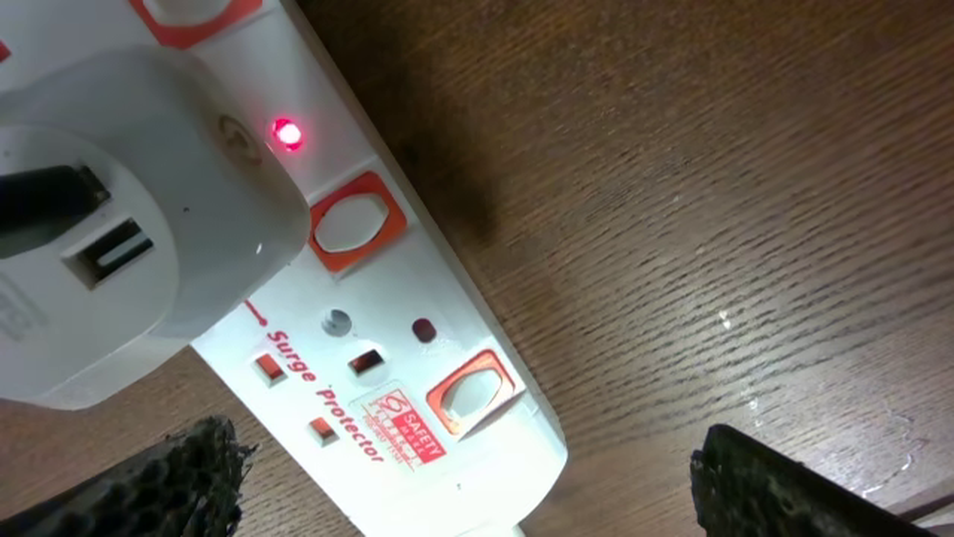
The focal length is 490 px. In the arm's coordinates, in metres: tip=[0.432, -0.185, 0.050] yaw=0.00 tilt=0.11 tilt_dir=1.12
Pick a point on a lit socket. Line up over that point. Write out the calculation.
Lit socket: at (403, 372)
Spot straight below the gripper: (466, 362)
Gap right in the image ≈ -0.017 m
Gap up in the image ≈ -0.002 m
Image right, in the arm's axes = (cos(yaw), sin(yaw)) = (cos(0.00), sin(0.00)) = (1.000, 0.000)
Image up, in the arm's axes = (-sin(yaw), cos(yaw)) = (0.000, 1.000)
Move = gap right × image right + gap up × image up = -0.017 × (1.000, 0.000) + (-0.002) × (0.000, 1.000) = (-0.017, -0.002) m
New position = tip + move = (0.432, -0.185) + (-0.017, -0.002) = (0.415, -0.187) m
Length of the move = √((-0.017)² + (-0.002)²) = 0.017 m
Lined up before the move (within 0.02 m)? 0.017 < 0.02, so yes
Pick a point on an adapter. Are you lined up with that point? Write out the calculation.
Adapter: at (103, 255)
Spot straight below the gripper: (466, 362)
Gap right in the image ≈ -0.059 m
Gap up in the image ≈ 0.040 m
Image right, in the arm's axes = (cos(yaw), sin(yaw)) = (cos(0.00), sin(0.00)) = (1.000, 0.000)
Image up, in the arm's axes = (-sin(yaw), cos(yaw)) = (0.000, 1.000)
Move = gap right × image right + gap up × image up = -0.059 × (1.000, 0.000) + 0.040 × (0.000, 1.000) = (-0.059, 0.040) m
New position = tip + move = (0.432, -0.185) + (-0.059, 0.040) = (0.373, -0.145) m
Length of the move = √((-0.059)² + 0.040²) = 0.071 m
Lined up (within 0.02 m)? 0.071 ≥ 0.02, so no
